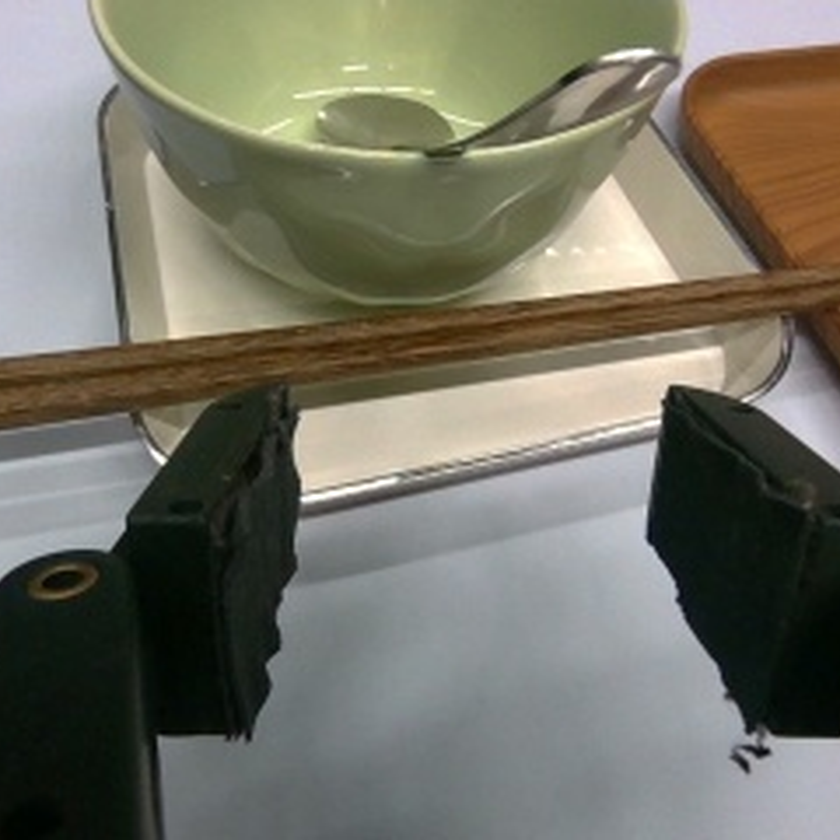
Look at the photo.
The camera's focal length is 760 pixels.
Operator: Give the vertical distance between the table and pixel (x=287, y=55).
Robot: Measured up from the table, pixel (x=287, y=55) is at 2.9 cm.
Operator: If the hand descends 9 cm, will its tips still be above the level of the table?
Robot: no
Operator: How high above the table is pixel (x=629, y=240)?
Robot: Relative to the table, the height of pixel (x=629, y=240) is 0.0 cm.
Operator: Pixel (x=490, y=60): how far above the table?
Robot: Relative to the table, the height of pixel (x=490, y=60) is 2.9 cm.
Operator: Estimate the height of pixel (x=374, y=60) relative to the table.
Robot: Pixel (x=374, y=60) is 2.3 cm above the table.
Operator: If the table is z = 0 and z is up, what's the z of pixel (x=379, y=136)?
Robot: Pixel (x=379, y=136) is 1.8 cm above the table.
